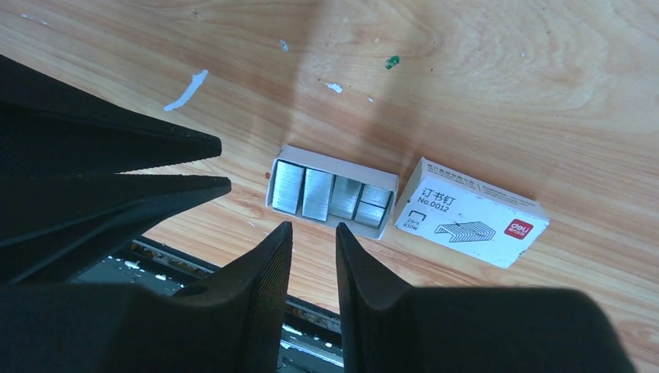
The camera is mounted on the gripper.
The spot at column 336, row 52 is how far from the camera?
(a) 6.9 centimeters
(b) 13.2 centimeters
(b) 13.2 centimeters
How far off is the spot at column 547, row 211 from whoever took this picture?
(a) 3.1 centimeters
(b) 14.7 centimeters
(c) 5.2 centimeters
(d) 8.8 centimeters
(b) 14.7 centimeters
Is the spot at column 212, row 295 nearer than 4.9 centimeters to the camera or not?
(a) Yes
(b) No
(b) No
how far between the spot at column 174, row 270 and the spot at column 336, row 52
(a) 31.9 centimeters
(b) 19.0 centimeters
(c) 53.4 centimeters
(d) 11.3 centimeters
(b) 19.0 centimeters
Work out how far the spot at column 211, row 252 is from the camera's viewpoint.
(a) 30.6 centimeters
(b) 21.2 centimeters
(b) 21.2 centimeters
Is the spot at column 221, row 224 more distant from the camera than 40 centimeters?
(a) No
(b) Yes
(a) No
